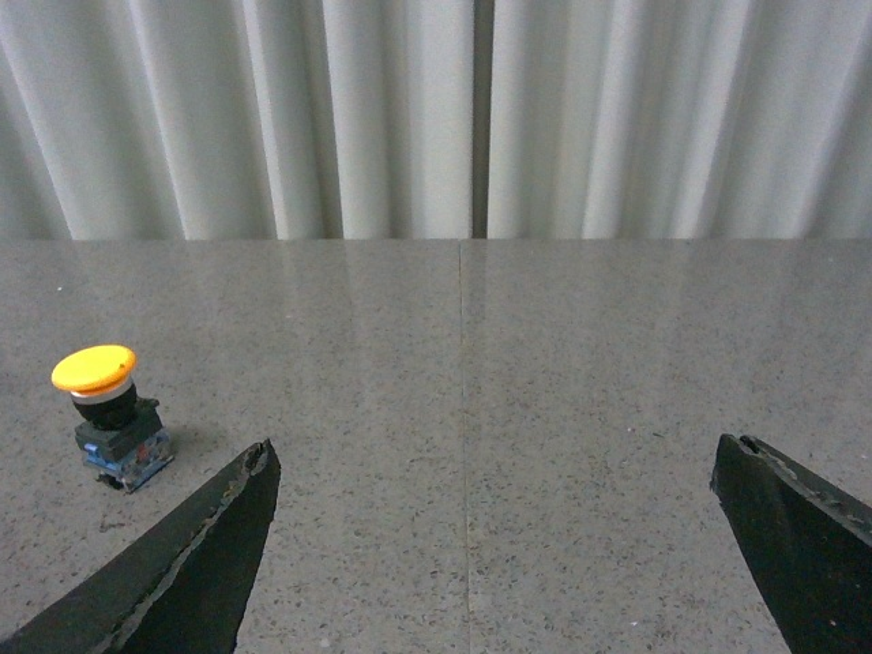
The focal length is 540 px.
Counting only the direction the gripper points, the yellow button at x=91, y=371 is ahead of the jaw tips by 15 cm.
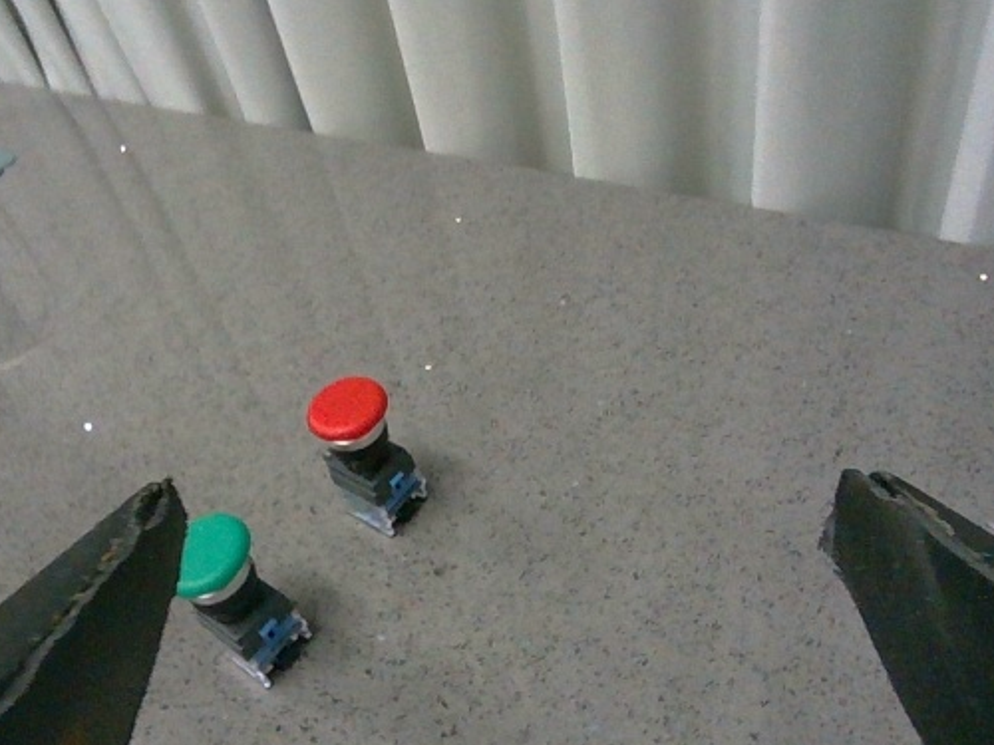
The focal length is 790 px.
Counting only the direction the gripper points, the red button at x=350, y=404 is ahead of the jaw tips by 21 cm.
